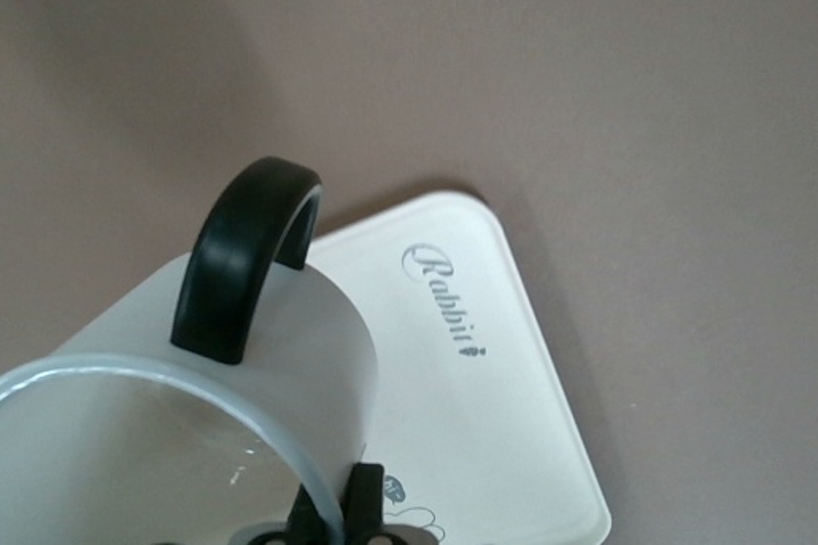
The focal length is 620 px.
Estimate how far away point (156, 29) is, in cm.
32.3
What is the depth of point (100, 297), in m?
0.40
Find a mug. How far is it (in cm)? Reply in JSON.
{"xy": [177, 425], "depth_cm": 20.6}
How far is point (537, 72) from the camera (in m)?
0.32
